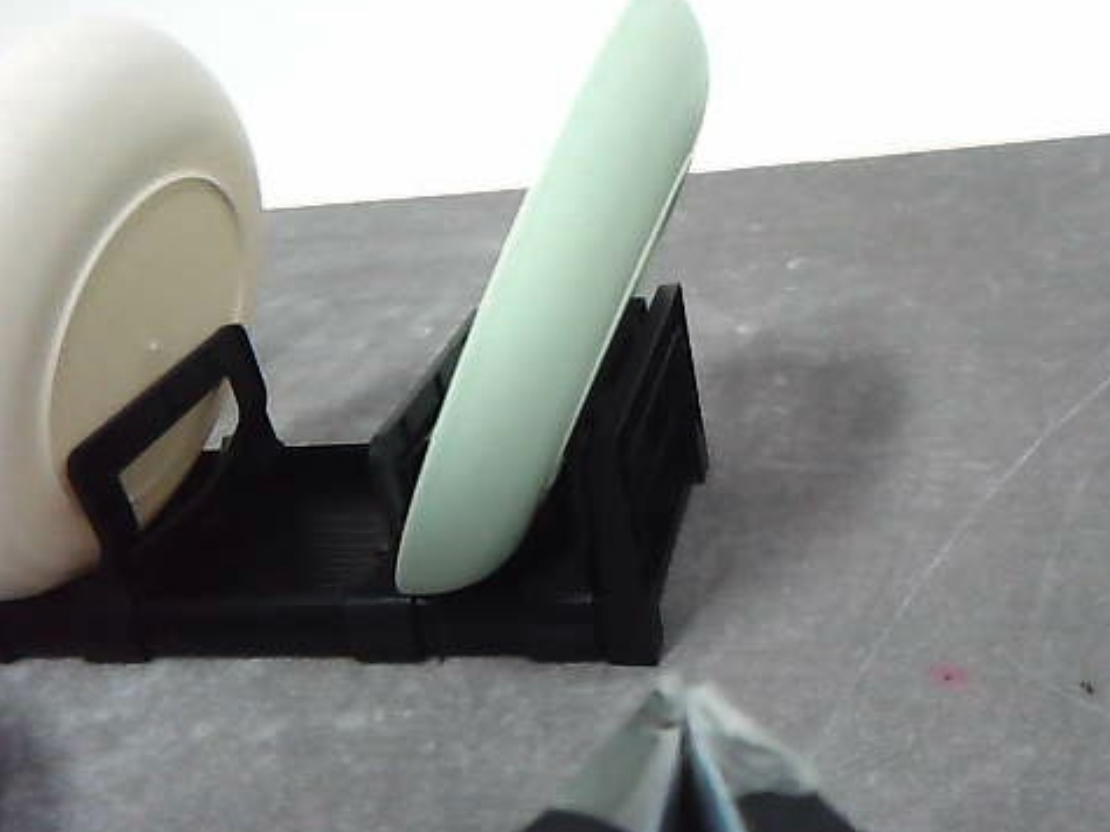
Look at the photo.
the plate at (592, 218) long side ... 171 millimeters
